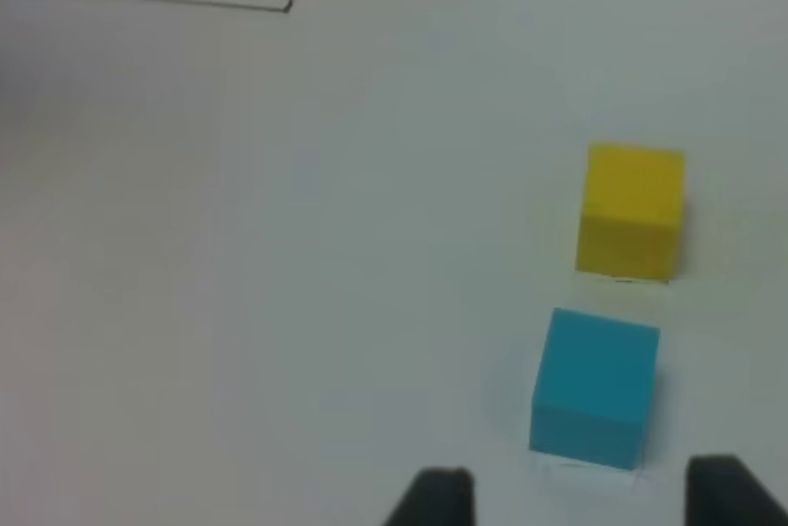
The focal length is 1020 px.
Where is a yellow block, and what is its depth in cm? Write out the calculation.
Location: (632, 209)
Edge pixels: (625, 278), (639, 146)
Size in the image = √((639 - 625)² + (278 - 146)²) = 133 px
Actual size ≈ 5.6 cm
Distance = focal length · actual size / size in the image = 1020 · 5.6 / 133 = 42.9 cm
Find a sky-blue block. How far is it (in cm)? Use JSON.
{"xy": [593, 383], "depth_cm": 36.6}
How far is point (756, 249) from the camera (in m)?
0.450
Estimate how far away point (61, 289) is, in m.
0.418
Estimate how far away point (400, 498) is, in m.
0.370
